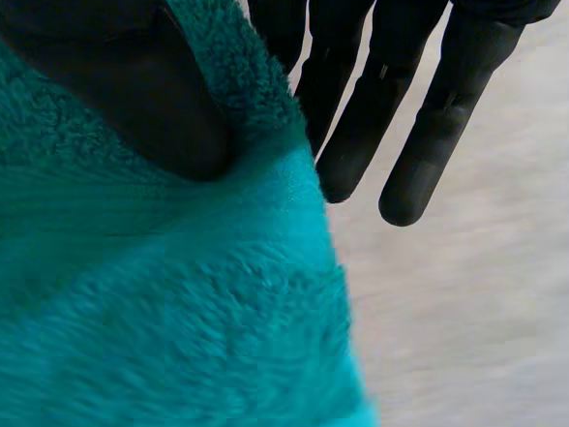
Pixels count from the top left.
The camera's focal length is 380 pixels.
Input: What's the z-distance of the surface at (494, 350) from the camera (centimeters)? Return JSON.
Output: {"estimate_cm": 59.2}
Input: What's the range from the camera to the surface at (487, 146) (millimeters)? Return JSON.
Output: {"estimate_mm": 561}
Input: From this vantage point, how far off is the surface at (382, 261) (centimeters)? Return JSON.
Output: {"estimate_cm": 59.0}
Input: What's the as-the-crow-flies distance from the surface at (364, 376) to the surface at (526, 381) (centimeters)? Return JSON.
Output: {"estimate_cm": 25.4}
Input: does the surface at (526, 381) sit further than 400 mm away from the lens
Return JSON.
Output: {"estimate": true}
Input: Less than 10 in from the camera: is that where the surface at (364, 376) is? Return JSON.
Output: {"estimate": false}
